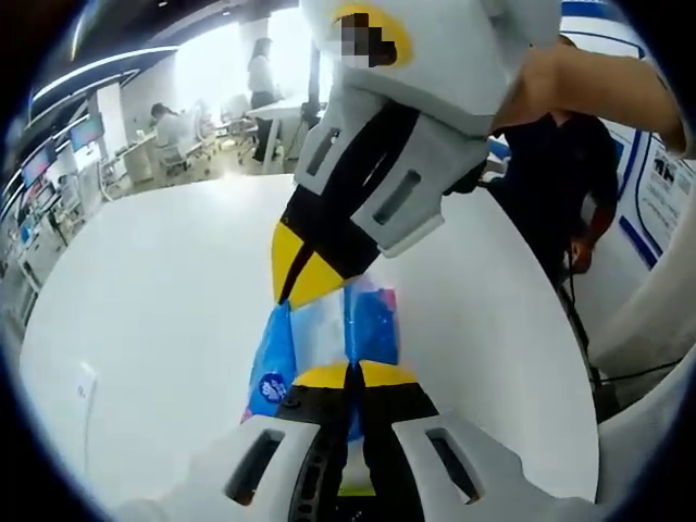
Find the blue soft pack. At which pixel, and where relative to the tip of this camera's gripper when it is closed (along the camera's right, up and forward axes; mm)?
(326, 332), offset (-14, 9, 0)

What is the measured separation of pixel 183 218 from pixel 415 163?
401 mm

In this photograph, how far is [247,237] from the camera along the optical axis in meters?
0.28

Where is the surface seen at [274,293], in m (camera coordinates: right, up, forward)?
(-0.047, -0.020, 0.126)

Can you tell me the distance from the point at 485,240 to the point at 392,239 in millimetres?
258

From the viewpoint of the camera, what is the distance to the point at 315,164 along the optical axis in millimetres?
106

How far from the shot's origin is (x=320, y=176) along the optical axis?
0.338 feet

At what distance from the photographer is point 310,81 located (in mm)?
502

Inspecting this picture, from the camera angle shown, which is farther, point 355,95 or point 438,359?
point 438,359

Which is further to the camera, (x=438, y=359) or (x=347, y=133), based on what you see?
(x=438, y=359)

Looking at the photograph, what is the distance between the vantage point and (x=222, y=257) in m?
0.25

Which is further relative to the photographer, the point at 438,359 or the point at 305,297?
the point at 438,359

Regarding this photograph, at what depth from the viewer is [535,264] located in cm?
25.7

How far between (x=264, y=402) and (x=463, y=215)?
1.151 feet

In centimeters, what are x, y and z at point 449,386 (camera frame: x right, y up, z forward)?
(7.6, -10.3, 15.3)

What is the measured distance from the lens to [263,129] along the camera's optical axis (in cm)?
204.5

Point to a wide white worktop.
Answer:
(152, 315)

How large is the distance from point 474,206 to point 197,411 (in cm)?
46.4

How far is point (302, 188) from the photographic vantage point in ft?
0.35
